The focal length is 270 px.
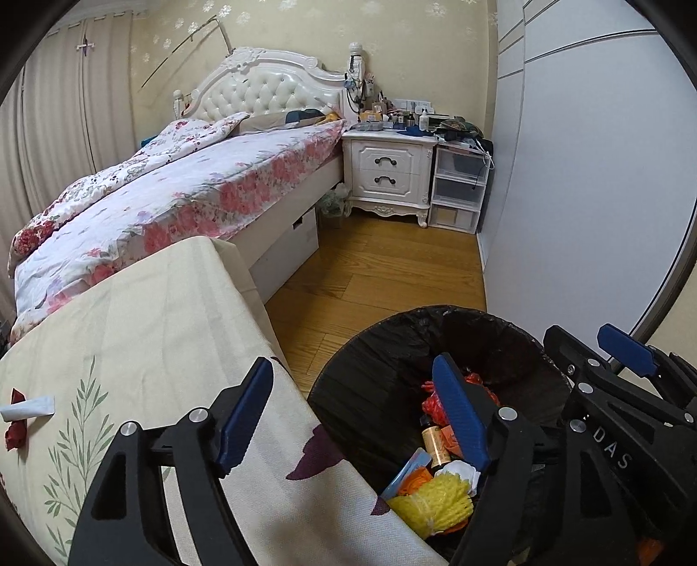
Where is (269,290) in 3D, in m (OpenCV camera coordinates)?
(-0.354, -0.013, 1.115)

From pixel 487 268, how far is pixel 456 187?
22.21 inches

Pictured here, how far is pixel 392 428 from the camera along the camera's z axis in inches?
9.78

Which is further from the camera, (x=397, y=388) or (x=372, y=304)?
(x=372, y=304)

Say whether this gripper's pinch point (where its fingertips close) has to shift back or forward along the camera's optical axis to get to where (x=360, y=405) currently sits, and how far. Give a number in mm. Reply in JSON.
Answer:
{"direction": "forward", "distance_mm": 111}

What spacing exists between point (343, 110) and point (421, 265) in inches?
47.85

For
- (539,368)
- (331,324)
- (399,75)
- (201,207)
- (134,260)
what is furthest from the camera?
(399,75)

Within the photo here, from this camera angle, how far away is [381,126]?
1.399 metres

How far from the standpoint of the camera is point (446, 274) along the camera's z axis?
1.258 meters

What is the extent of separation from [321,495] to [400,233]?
5.062 ft

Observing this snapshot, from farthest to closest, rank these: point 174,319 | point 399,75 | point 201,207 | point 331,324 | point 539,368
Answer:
point 399,75 → point 331,324 → point 201,207 → point 539,368 → point 174,319

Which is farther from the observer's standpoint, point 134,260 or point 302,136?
point 302,136

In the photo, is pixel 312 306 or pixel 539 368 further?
pixel 312 306

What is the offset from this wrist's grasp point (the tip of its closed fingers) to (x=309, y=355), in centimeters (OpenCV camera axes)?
(-15.1, 18.8, 80.2)

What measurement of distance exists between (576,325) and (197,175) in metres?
1.045

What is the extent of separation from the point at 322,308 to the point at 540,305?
81.1 cm

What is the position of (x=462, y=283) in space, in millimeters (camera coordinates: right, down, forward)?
(527, -45, 1201)

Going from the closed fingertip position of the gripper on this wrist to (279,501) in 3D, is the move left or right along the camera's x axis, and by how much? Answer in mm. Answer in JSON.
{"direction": "left", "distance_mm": 36}

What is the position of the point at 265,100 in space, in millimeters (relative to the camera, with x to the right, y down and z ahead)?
(-662, -1469, 1575)

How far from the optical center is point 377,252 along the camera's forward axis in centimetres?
139.7

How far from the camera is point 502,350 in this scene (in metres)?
0.280

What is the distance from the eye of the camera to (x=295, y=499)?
10.1 centimetres

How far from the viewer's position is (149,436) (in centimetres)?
6.1

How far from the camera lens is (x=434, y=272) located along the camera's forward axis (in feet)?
4.155

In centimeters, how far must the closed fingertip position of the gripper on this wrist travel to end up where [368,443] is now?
14.4

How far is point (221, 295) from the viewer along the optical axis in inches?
8.44

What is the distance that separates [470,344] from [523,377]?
8.2 centimetres
